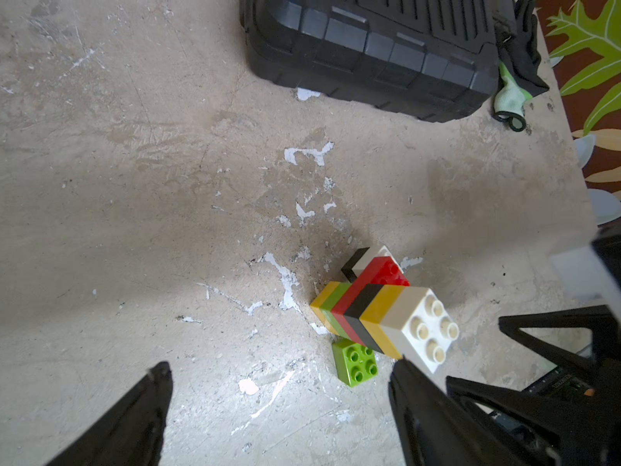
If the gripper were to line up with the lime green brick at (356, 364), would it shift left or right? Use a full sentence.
To reach the lime green brick at (356, 364), the hand has to go right.
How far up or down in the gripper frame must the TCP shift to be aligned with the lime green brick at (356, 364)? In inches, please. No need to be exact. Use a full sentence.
The up/down offset of the lime green brick at (356, 364) from the tool axis, in the end effector's frame, is 5 inches down.
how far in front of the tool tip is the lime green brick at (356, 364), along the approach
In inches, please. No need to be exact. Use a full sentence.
The axial distance from the jaws to the lime green brick at (356, 364) is 4 inches.
